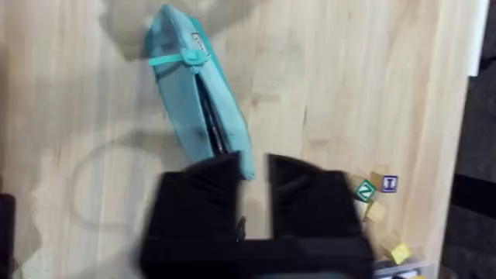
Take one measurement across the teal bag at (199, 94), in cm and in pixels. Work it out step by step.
Physical span ≈ 8.3 cm
Endpoints: (167, 109), (227, 83)
Span in the image = √((227 - 167)² + (109 - 83)²) = 65 px
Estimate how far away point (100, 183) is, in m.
0.380
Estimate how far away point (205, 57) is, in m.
0.306
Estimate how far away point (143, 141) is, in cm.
39.0
